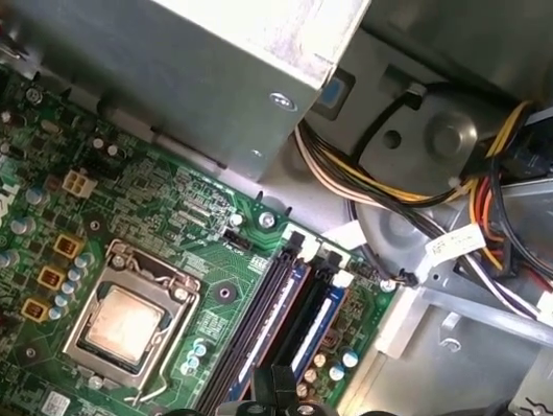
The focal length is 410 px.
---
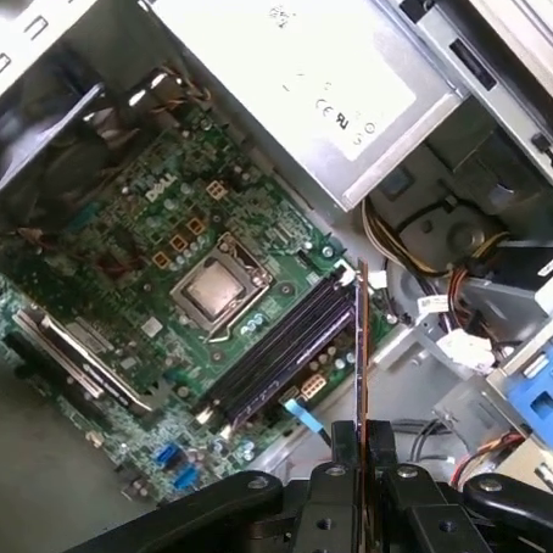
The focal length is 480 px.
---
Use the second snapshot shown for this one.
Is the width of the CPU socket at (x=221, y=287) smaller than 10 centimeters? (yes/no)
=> yes
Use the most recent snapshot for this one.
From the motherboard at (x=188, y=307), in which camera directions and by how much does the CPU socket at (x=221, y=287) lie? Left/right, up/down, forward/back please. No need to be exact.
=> right by 3 centimeters, up by 2 centimeters, back by 0 centimeters
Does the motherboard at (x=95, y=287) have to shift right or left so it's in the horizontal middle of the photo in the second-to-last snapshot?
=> right
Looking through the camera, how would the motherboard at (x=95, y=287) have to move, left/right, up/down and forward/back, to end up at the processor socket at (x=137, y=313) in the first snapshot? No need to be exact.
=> right by 2 centimeters, down by 1 centimeter, forward by 0 centimeters
